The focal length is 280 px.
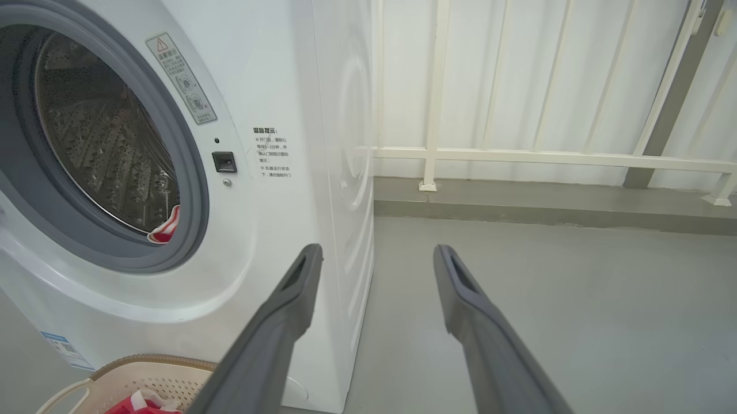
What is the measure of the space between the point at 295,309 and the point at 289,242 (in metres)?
0.245

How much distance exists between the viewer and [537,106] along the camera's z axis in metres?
1.095

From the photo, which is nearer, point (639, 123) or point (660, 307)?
point (660, 307)

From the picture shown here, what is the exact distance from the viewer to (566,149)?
1151 millimetres

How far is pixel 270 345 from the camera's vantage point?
0.222 ft

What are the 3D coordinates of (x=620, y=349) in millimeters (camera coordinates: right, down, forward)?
(581, 276, 623)

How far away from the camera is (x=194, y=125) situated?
283 millimetres

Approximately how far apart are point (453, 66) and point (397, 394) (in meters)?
1.128

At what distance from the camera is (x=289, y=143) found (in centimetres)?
25.9

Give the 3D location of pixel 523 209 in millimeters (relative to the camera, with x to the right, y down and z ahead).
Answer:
(616, -83, 1106)

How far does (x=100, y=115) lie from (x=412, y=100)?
3.222 ft

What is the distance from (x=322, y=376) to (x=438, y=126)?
1004mm

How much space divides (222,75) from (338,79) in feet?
0.476

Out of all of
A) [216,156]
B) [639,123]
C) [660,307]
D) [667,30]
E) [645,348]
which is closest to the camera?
[216,156]

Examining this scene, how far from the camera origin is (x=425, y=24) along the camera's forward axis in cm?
101.4

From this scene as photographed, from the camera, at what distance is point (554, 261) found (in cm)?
91.7

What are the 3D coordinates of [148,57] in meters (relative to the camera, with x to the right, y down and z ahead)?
(-0.205, -0.162, 0.255)

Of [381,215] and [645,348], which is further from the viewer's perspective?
[381,215]

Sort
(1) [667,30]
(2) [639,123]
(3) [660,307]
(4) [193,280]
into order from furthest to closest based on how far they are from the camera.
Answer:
(2) [639,123], (1) [667,30], (3) [660,307], (4) [193,280]

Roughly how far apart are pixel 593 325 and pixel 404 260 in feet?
1.727

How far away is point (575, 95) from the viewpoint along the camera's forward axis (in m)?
1.054

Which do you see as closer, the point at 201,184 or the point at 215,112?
the point at 215,112

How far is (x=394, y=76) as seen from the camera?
111.3 centimetres
